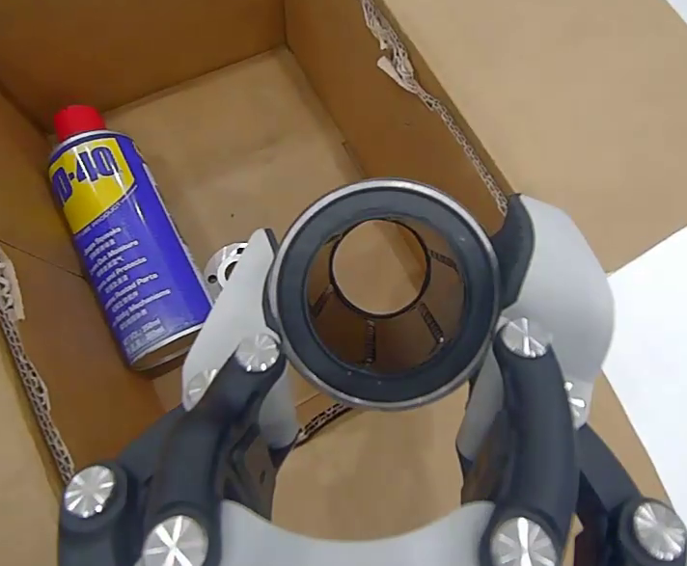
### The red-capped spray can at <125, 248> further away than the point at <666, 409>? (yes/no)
no

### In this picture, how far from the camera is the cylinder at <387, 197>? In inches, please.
Depth: 3.9 in.

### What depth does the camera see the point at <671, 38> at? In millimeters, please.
The camera is 210 mm from the point at <671, 38>.

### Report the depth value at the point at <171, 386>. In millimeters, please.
I'd estimate 340 mm.

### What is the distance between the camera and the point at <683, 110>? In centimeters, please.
20.9 cm or so.

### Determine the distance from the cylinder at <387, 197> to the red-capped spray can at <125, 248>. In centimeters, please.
Somewhere around 24.6 cm.

